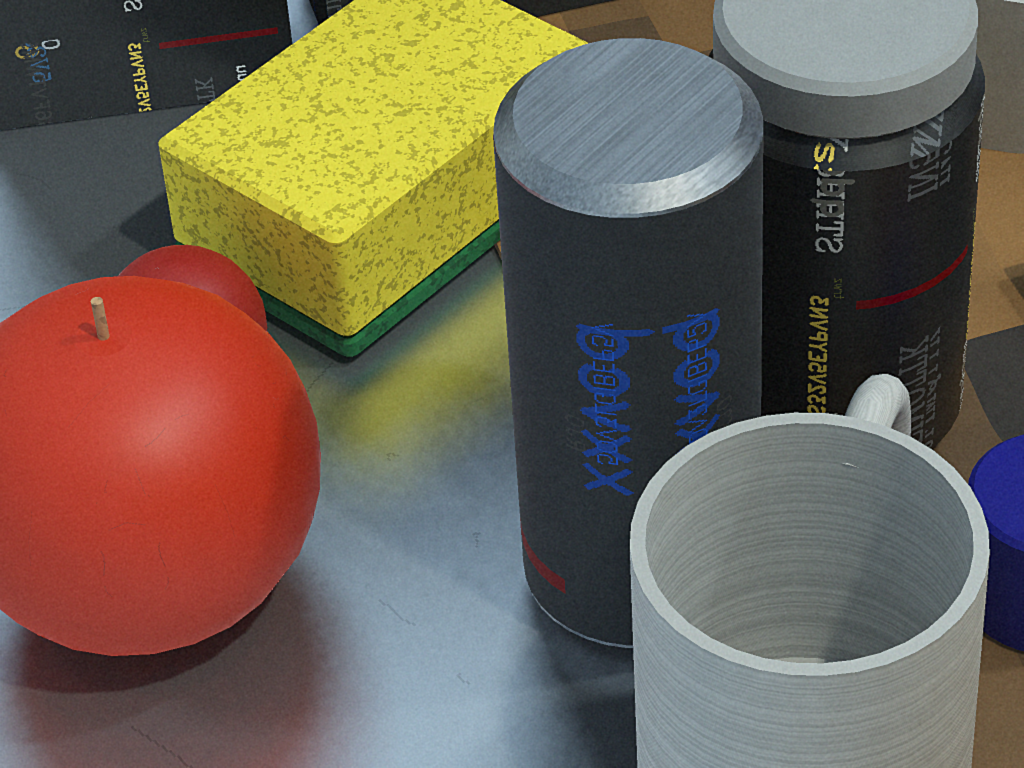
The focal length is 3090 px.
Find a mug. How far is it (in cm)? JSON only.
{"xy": [809, 587], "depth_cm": 65.4}
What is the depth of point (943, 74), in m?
0.64
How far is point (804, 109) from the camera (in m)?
0.64
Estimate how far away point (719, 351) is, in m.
0.62
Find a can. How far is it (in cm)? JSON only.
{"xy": [622, 297], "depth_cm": 60.2}
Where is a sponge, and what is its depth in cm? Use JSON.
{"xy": [358, 161], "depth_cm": 74.2}
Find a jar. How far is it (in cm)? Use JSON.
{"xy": [863, 195], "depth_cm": 64.6}
